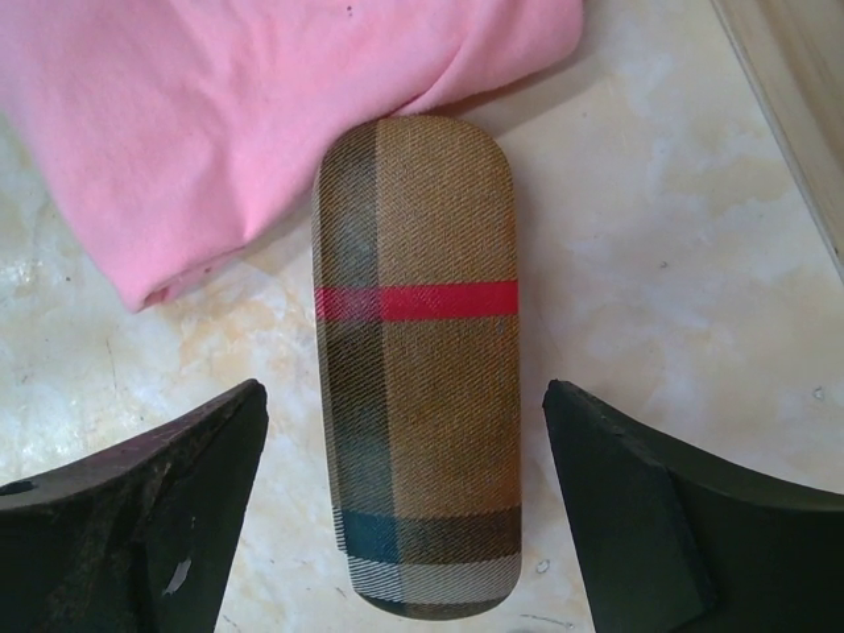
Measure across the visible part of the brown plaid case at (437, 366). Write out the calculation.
Actual size: about 5.8 cm
Edges: (320, 371), (518, 364)
Size in the image = sqrt((518 - 320)^2 + (371 - 364)^2) = 198 px
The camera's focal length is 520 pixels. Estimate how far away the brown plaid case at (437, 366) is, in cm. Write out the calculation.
Distance = focal length * actual size / size in the image = 520 * 5.8 / 198 = 15.2 cm
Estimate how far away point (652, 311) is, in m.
0.17
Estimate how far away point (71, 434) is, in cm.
21.7
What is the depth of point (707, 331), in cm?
16.5
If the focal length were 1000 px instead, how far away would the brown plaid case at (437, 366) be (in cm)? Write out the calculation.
Distance = focal length * actual size / size in the image = 1000 * 5.8 / 198 = 29.3 cm
